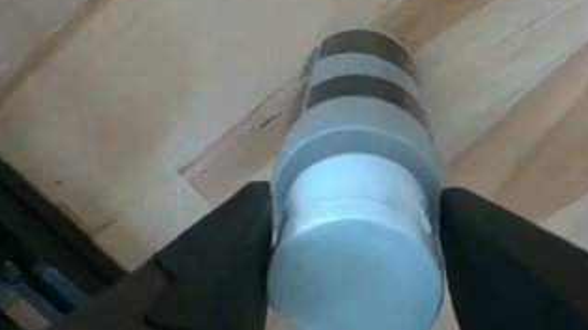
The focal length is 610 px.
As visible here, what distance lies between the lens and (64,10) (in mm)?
181

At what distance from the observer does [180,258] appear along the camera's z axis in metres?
0.078

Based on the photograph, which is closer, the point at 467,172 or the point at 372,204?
the point at 372,204

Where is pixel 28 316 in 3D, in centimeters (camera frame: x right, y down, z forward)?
(-9.9, 5.6, 23.2)

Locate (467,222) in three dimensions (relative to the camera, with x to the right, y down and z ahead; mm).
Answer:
(26, 9, 93)

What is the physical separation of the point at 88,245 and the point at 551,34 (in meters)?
0.166

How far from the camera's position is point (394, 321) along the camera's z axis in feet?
0.306

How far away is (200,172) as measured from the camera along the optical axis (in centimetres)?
20.1

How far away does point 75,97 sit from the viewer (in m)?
0.194

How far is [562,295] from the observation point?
0.068m

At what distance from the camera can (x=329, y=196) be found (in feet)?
0.303

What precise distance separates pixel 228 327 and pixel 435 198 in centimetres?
4.7

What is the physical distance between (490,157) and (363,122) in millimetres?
93

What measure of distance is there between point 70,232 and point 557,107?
164mm

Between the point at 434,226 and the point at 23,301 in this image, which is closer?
the point at 434,226

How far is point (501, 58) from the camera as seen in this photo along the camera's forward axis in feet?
0.566

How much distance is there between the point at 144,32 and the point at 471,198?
0.120 m

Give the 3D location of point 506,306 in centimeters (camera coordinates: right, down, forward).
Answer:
(2.8, 1.9, 8.2)

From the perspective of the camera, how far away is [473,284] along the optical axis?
0.093m

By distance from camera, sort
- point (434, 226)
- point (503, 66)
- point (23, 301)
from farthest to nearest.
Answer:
point (23, 301)
point (503, 66)
point (434, 226)

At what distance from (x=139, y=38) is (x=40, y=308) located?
0.320ft

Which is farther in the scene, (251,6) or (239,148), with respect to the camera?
(239,148)

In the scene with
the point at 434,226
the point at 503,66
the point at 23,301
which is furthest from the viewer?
the point at 23,301
